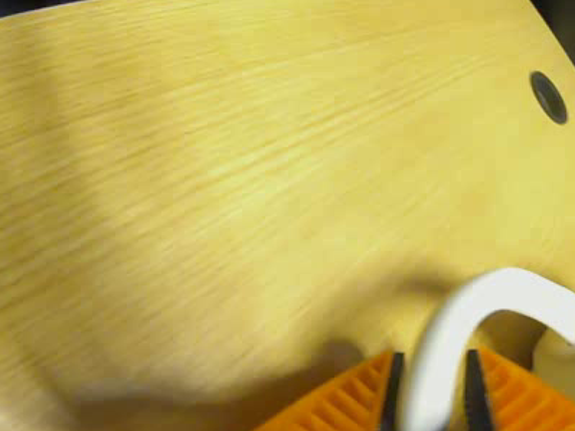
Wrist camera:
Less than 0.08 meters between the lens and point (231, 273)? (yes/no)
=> no
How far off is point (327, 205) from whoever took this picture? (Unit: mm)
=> 157 millimeters
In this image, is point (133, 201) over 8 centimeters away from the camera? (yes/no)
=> yes
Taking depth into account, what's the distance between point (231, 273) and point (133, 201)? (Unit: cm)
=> 3.6 centimeters
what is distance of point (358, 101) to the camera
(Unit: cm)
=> 17.9 centimeters
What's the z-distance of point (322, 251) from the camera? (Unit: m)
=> 0.150 meters
